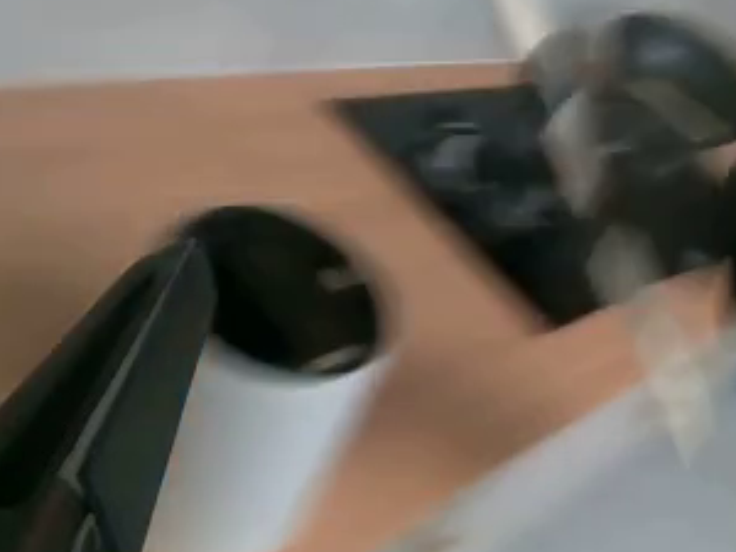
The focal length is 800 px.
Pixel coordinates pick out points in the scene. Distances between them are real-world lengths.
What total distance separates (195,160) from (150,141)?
4.6 centimetres

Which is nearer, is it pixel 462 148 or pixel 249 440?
pixel 249 440

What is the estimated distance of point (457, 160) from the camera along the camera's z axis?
106.2 cm

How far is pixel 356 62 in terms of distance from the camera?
1.138 m

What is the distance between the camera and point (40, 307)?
2.063 feet

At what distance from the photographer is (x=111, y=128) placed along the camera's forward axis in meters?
0.820

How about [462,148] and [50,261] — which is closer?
[50,261]

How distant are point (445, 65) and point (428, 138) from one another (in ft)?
0.798

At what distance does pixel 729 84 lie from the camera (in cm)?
123.9

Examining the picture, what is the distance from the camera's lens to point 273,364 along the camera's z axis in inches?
16.65

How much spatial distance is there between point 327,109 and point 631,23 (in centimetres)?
56.0

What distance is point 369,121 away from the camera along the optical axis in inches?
41.10

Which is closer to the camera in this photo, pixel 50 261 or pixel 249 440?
pixel 249 440

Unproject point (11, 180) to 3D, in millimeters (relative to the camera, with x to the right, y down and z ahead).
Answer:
(-302, -81, 716)

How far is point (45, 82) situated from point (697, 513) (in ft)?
5.766

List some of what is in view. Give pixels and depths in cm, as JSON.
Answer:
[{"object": "black cooktop", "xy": [455, 138], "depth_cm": 110.3}, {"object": "holder", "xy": [246, 433], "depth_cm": 42.3}]

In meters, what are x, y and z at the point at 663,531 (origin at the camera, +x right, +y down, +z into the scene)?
(0.702, 0.608, 1.832)

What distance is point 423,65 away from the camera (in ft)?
4.043
